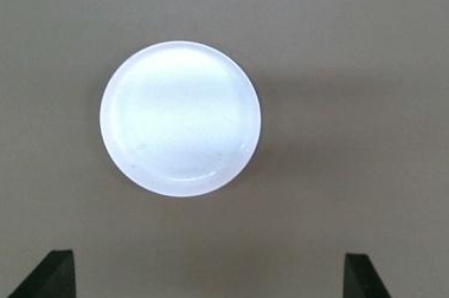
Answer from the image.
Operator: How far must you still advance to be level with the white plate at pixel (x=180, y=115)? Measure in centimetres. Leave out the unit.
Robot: 38.0
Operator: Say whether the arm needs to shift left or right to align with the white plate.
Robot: left
